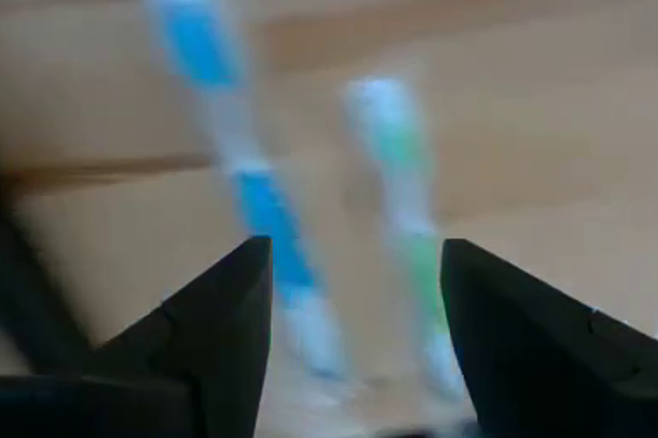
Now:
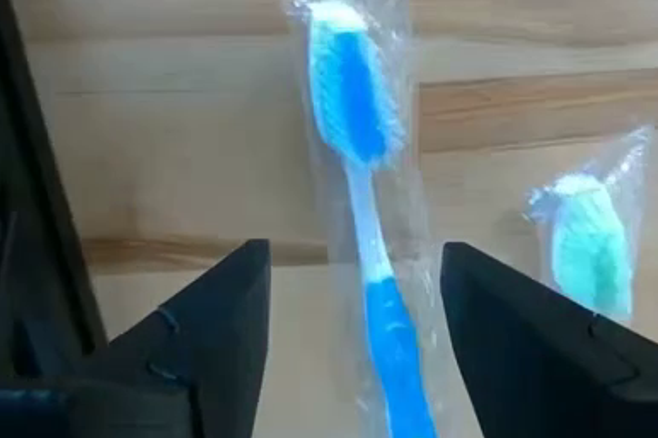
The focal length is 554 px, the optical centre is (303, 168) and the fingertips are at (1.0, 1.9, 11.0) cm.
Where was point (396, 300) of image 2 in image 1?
[273, 189]
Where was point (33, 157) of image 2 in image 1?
out of view
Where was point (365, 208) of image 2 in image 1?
[230, 126]
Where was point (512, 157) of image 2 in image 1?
[331, 68]
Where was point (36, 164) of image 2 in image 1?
out of view
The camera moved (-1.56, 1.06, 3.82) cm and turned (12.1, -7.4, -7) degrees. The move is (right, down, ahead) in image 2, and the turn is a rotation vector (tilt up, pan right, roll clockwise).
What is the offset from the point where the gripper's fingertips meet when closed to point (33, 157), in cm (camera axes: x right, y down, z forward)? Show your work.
Same point in image 1: out of view, so can't triangulate
Estimated depth: about 11.7 cm
Right of the camera = (x - centre x) * depth / focal length = (33 - 303) * 11.7 / 554 = -5.7 cm
Down from the camera = (y - centre y) * depth / focal length = (157 - 168) * 11.7 / 554 = -0.2 cm
Offset = (right, down, depth) - fingertips = (-5.7, -0.2, 11.7) - (1.0, 1.9, 11.0) = (-6.7, -2.1, 0.7) cm
Between the fingers? no
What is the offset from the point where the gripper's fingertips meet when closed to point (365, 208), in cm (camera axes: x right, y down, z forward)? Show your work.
Same point in image 1: (230, 126)
Lens distortion: small
With the camera's turn undone = (230, 126) rotated by (-12.1, 7.4, 7) degrees = (300, 239)
Parallax in x = 300 - 365 = -65 px
Pixels from centre = 300 - 303 = -3 px
Depth = (focal length * move right - pixels from centre * move ahead) / parallax = (554 * (-1.56) - (-3) * 3.82) / (-65) = (-864.24 - (-11.46)) / (-65) = -852.78 / (-65) = 13.1 cm
Right of the camera = (x - centre x) * depth / focal length = (365 - 303) * 13.1 / 554 = 1.5 cm
Down from the camera = (y - centre y) * depth / focal length = (208 - 168) * 13.1 / 554 = 0.9 cm
Offset = (right, down, depth) - fingertips = (1.5, 0.9, 13.1) - (1.0, 1.9, 11.0) = (0.5, -1.0, 2.1) cm
Between the fingers? no
